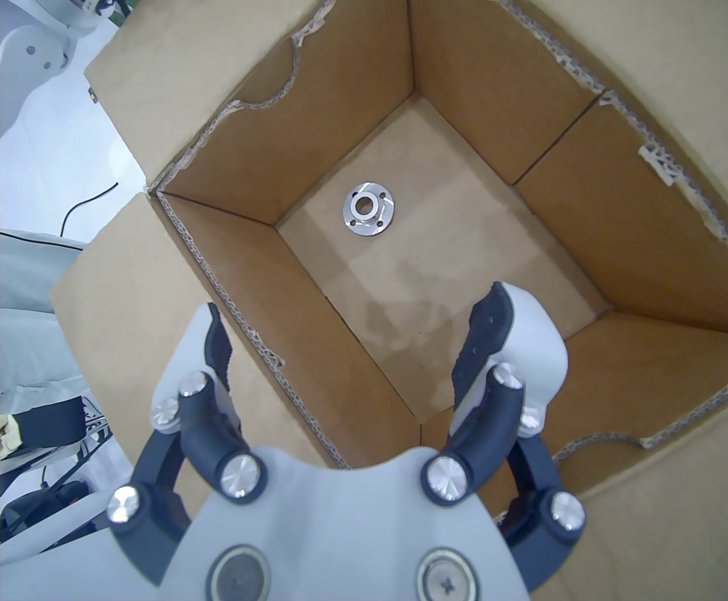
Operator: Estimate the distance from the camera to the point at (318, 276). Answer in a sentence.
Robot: The depth at the point at (318, 276) is 13 inches.
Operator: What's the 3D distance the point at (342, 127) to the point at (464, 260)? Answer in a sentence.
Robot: The actual distance between the point at (342, 127) and the point at (464, 260) is close to 7 inches.
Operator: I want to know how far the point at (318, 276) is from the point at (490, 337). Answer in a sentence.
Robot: Measured in 3D, the distance from the point at (318, 276) to the point at (490, 337) is 10 inches.
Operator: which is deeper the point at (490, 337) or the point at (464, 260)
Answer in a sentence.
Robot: In terms of distance to the camera, between the point at (490, 337) and the point at (464, 260) the larger belongs to the point at (464, 260).
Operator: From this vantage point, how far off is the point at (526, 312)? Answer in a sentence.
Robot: The point at (526, 312) has a depth from the camera of 3 inches.
